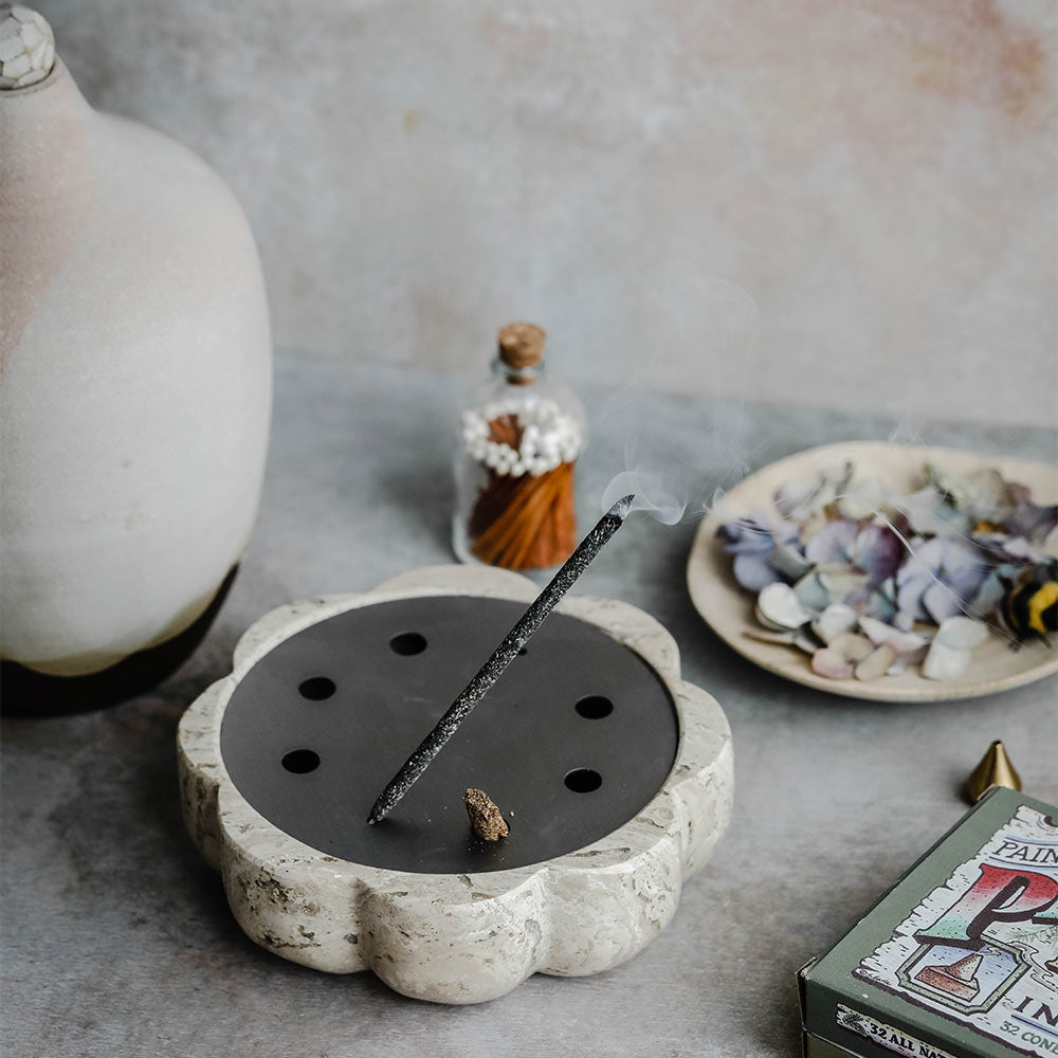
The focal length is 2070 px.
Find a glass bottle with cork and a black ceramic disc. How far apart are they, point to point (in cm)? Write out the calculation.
Glass bottle with cork: at (517, 460), depth ≈ 73.4 cm
Black ceramic disc: at (506, 748), depth ≈ 60.7 cm
Difference in the image plane ≈ 8.9 cm
Depth difference = 73.4 - 60.7 = 12.7 cm
Straight-line distance = sqrt(difference in the image plane^2 + depth difference^2) = sqrt(8.9^2 + 12.7^2) = 15.5 cm
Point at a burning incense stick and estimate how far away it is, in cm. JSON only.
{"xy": [500, 658], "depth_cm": 57.2}
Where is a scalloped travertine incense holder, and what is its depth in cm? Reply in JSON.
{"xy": [526, 744], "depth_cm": 60.9}
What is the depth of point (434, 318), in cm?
91.9
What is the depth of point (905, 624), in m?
0.696
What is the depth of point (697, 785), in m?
0.588
